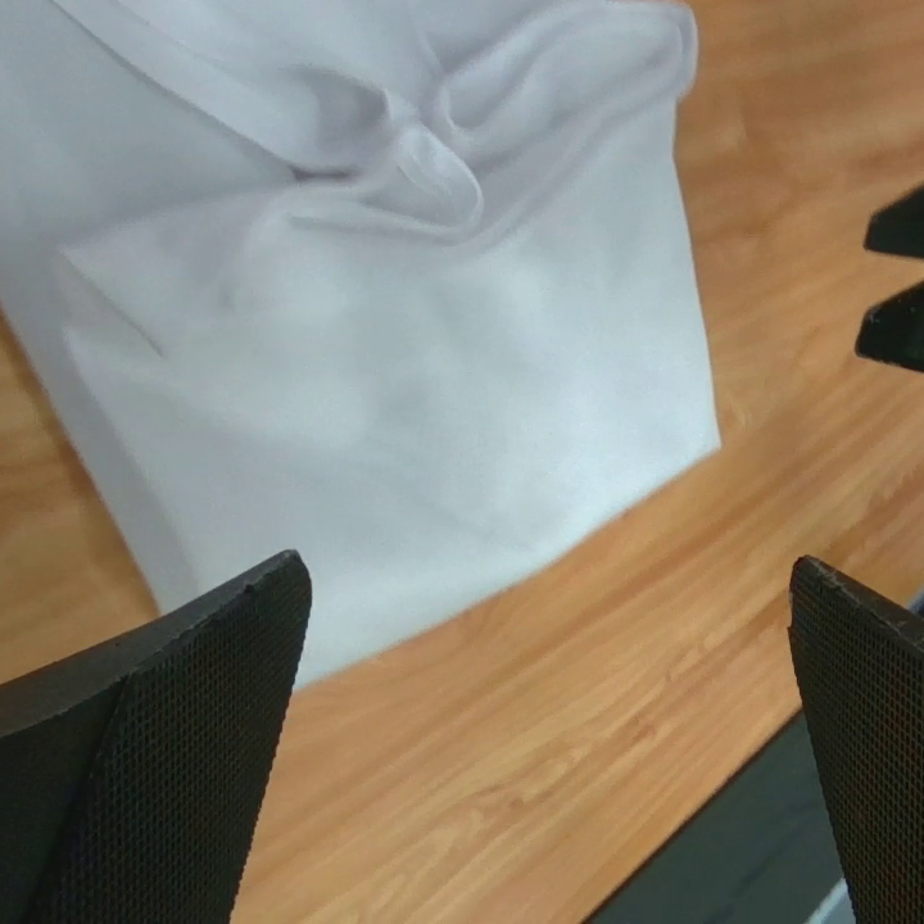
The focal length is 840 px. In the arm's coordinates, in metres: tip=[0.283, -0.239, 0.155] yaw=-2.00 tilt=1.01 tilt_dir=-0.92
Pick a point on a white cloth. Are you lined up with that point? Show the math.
White cloth: pixel (330, 239)
Where the gripper would land if it went straight down: (295, 518)
Offset right in the picture: about 0.010 m
Offset up in the picture: about 0.085 m
Picture right, in the arm's axes = (cos(yaw), sin(yaw)) = (cos(-2.00), sin(-2.00)) = (-0.416, -0.909)
Picture up, in the arm's axes = (-sin(yaw), cos(yaw)) = (0.909, -0.416)
Move = offset right * picture right + offset up * picture up = 0.010 * (-0.416, -0.909) + 0.085 * (0.909, -0.416) = (0.073, -0.044) m
New position = tip + move = (0.283, -0.239) + (0.073, -0.044) = (0.356, -0.283) m
Distance to move = sqrt(0.073^2 + (-0.044)^2) = 0.085 m
Lined up (within 0.02 m)? 0.085 >= 0.02, so no
